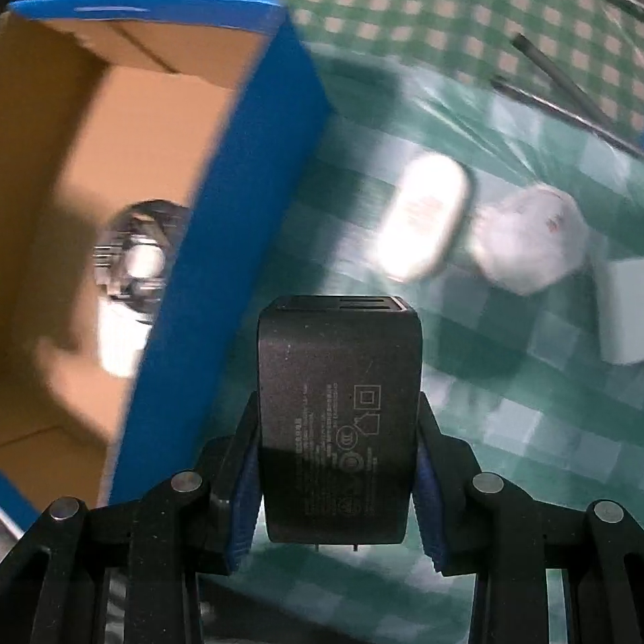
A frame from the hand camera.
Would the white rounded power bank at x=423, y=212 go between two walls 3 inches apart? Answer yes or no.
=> yes
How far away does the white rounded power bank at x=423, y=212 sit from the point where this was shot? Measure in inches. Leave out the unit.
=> 8.3
